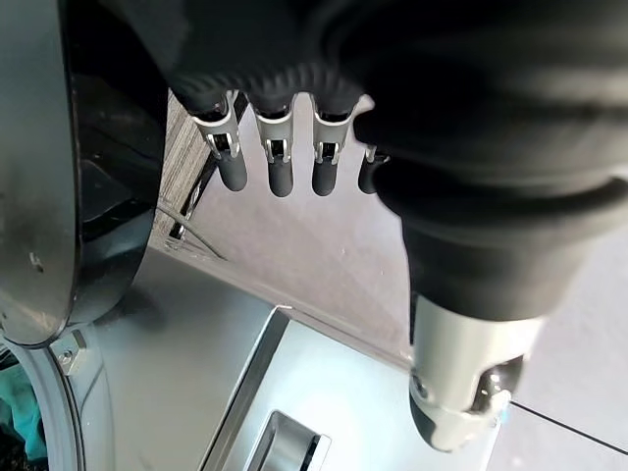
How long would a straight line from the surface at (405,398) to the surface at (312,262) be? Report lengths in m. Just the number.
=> 0.578
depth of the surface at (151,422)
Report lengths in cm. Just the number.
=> 22.2
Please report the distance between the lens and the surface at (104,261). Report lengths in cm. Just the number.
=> 15.3
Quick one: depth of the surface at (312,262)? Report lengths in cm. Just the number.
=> 75.7
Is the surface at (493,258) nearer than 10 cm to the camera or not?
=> Yes.
